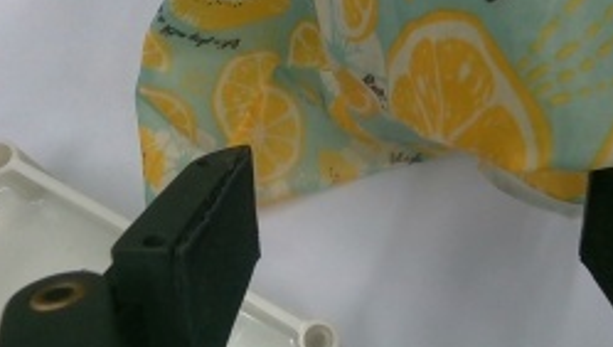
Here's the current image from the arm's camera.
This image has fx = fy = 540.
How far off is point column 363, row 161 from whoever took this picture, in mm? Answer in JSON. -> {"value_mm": 276}
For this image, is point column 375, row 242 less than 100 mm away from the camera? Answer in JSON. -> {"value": false}
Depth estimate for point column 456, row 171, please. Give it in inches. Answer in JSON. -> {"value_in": 11.3}
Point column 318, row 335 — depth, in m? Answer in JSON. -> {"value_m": 0.227}
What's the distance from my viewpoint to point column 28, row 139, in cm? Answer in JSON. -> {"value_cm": 29.5}
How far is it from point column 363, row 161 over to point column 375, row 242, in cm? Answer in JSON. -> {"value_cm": 4.2}
